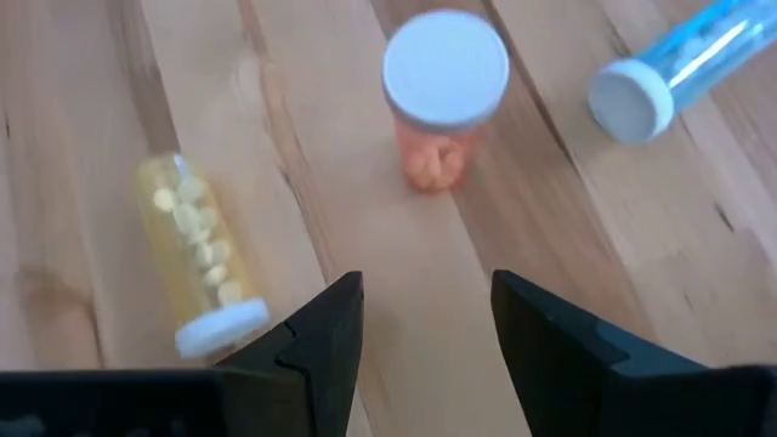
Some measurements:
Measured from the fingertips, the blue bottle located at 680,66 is 10.0 centimeters away.
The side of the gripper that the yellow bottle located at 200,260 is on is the left.
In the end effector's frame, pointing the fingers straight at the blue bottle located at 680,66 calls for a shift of 7.6 centimeters to the right and 5.7 centimeters up.
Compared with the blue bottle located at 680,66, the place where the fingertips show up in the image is lower.
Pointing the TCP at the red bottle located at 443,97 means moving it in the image up.
